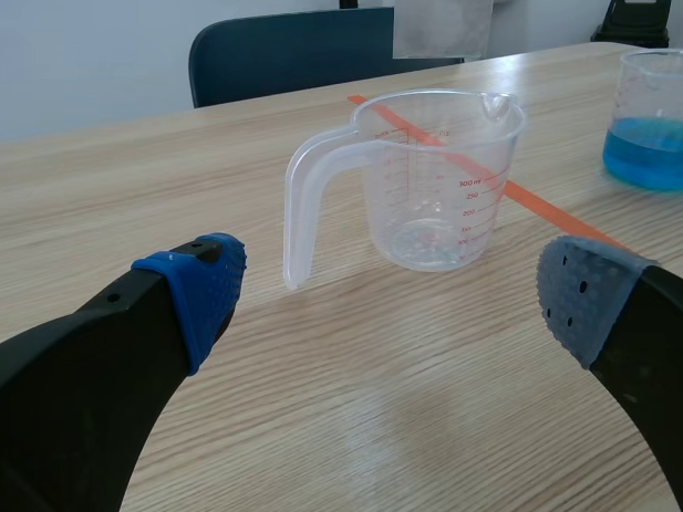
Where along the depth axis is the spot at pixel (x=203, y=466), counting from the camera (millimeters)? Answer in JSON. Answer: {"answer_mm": 177}
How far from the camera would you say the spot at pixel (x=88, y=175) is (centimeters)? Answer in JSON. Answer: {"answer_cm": 41.6}
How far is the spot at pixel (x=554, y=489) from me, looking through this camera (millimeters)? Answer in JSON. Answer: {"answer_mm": 160}
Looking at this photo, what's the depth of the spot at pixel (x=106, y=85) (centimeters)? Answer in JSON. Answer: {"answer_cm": 102.5}
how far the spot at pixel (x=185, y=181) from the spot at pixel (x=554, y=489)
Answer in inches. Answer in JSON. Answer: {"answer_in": 14.0}
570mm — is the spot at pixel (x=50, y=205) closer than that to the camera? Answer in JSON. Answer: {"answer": true}
